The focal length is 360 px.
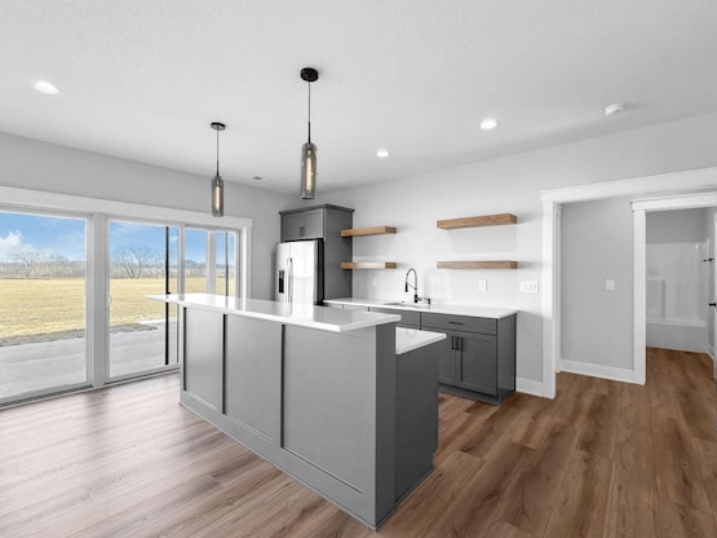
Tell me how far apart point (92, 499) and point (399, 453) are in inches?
69.9

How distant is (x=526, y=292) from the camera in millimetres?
3893

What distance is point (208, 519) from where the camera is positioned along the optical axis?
6.30 feet

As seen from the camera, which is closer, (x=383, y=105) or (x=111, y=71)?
(x=111, y=71)

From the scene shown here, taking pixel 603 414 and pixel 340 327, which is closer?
pixel 340 327

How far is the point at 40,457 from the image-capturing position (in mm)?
2483

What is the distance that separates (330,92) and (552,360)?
327cm

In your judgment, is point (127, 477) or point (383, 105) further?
point (383, 105)

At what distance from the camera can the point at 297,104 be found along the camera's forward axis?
2.73 meters

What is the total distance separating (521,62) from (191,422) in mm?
3629

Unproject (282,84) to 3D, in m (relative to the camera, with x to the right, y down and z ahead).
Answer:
(-0.52, -1.24, 2.44)

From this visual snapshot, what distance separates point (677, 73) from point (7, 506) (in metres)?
4.75

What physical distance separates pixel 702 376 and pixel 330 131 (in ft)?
17.1

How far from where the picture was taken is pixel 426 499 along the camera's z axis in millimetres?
2099

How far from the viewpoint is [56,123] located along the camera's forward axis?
3.05 metres

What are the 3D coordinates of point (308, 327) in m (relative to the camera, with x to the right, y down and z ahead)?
(-0.31, 0.36, 2.24)

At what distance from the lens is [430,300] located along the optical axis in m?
4.58

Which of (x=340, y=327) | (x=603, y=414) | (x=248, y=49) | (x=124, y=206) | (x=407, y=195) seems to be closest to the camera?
(x=340, y=327)

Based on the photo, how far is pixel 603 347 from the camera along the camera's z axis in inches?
173

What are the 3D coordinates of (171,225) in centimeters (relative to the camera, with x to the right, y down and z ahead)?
(-235, -54, 452)

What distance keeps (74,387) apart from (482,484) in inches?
160

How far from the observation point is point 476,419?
10.6 ft

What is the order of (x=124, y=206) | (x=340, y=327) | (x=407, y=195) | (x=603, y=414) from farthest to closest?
(x=407, y=195) → (x=124, y=206) → (x=603, y=414) → (x=340, y=327)
